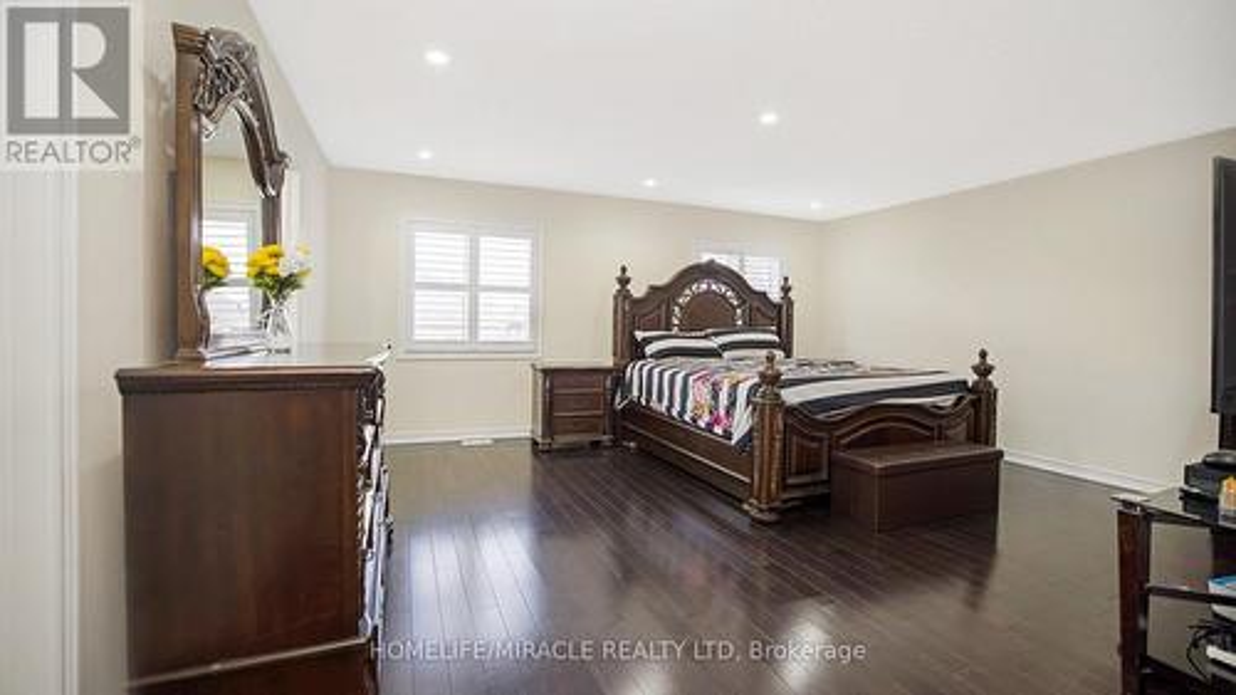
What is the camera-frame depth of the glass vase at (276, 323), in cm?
207.2
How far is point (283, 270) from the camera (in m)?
1.984
